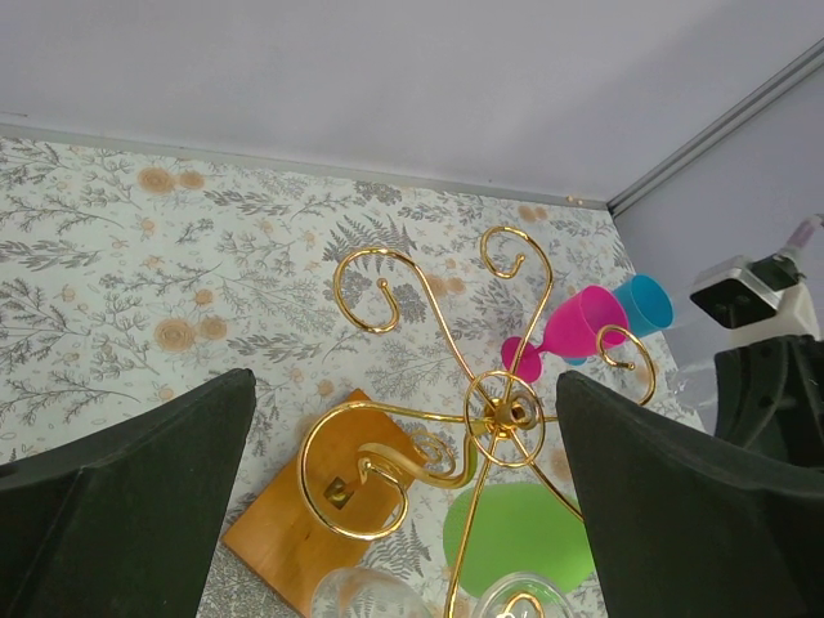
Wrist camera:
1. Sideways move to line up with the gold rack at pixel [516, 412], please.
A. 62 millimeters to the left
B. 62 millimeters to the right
B
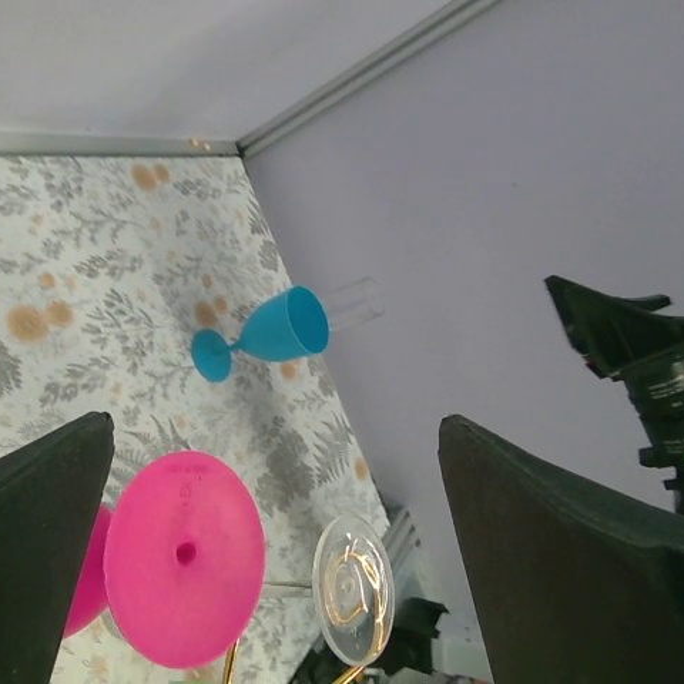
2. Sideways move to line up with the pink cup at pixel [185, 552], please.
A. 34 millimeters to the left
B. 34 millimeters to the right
A
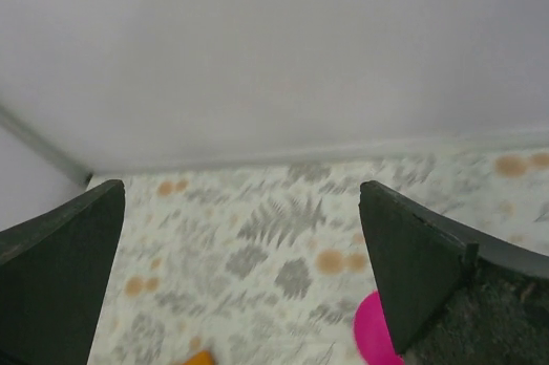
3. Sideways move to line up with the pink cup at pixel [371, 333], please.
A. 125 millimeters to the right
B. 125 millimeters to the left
A
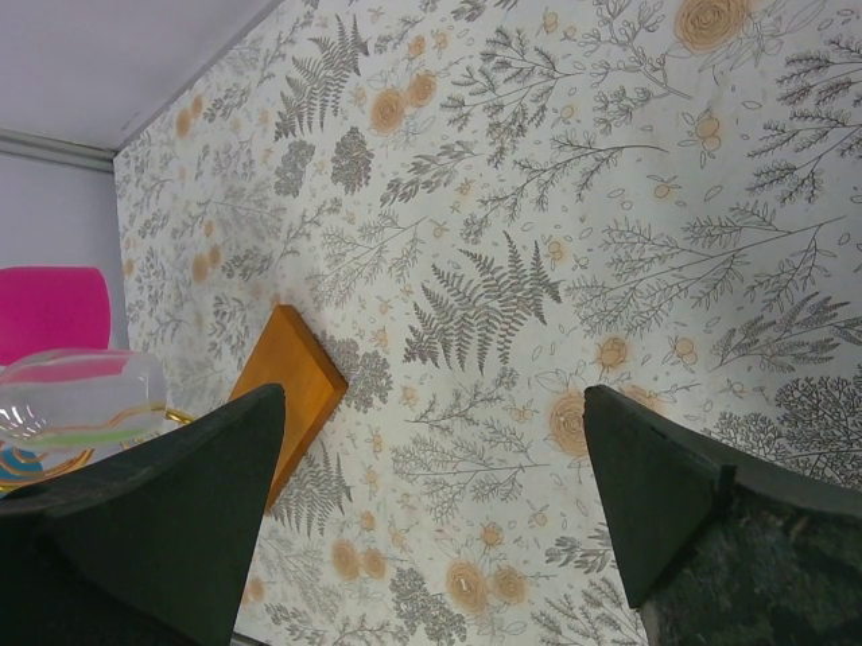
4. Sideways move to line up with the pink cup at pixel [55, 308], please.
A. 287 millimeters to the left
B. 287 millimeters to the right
A
